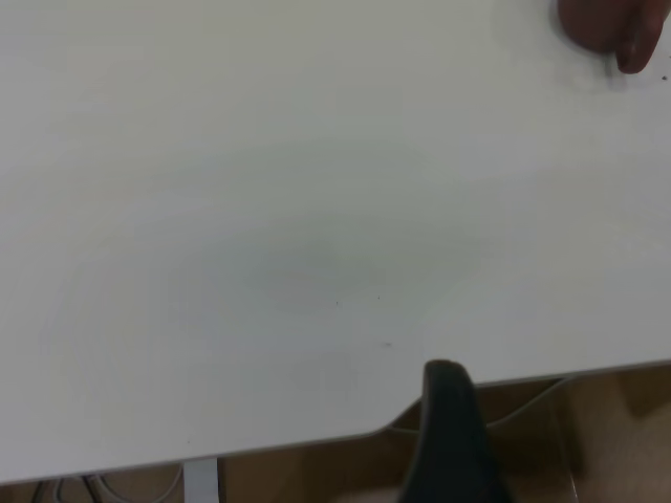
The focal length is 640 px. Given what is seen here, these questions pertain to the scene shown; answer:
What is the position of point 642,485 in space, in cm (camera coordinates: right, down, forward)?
(53.8, 40.9, 116.6)

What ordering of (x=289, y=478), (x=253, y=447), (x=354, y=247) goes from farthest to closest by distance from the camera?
(x=289, y=478), (x=354, y=247), (x=253, y=447)

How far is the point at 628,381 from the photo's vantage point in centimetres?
123.8

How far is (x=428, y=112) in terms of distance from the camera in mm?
518

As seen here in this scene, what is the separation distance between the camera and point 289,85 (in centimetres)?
52.9

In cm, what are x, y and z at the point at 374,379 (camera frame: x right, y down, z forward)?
(2.2, 8.3, 43.9)

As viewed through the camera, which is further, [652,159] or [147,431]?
[652,159]

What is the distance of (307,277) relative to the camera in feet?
1.533

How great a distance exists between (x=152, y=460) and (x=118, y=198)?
0.197m

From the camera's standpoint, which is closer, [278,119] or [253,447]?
[253,447]

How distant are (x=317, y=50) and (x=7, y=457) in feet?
1.255

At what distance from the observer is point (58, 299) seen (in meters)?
0.464

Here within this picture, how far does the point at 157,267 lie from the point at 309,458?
80.4cm

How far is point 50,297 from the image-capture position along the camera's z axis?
1.523 ft

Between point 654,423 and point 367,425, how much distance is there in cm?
98.1

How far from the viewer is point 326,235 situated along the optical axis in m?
0.479

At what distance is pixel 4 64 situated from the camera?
0.541 metres

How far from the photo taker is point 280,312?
45.7 cm

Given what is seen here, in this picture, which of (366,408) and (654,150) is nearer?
(366,408)

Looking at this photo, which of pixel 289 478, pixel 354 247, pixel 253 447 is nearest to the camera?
pixel 253 447

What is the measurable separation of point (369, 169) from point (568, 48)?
0.660 ft

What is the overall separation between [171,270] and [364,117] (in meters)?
0.194

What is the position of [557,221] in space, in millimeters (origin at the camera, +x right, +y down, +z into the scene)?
(160, -28, 480)
